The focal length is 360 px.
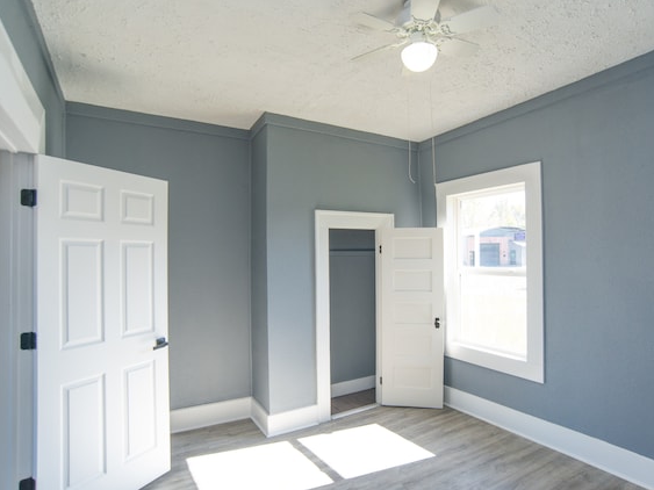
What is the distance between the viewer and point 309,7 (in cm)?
191

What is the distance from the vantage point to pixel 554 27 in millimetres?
2080

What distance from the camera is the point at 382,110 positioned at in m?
3.32

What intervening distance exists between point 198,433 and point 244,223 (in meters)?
2.03

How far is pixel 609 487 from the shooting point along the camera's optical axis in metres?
2.38

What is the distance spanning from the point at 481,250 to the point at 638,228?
4.36 feet

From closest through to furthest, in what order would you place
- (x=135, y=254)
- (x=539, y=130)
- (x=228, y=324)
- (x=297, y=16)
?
(x=297, y=16) < (x=135, y=254) < (x=539, y=130) < (x=228, y=324)

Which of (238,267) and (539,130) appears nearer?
(539,130)

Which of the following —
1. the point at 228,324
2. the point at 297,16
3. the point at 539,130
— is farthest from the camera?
the point at 228,324

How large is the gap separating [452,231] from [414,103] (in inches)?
56.7

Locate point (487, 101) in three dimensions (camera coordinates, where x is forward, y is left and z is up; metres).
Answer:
(3.13, -1.41, 1.26)

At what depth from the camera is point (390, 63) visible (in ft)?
8.16

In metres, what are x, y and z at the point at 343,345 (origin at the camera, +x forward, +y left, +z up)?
(4.27, -0.20, -1.20)

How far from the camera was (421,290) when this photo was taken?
380cm

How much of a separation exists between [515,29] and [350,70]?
1.06 meters

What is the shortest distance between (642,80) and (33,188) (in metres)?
3.89

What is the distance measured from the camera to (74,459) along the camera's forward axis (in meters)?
2.11

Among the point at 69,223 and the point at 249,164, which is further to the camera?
the point at 249,164

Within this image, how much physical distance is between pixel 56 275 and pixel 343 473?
232 cm

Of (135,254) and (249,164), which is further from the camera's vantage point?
(249,164)

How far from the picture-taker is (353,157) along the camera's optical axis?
12.6 ft

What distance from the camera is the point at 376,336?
3960 millimetres

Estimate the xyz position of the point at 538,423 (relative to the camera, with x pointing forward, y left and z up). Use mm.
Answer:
(2986, -1781, -1500)
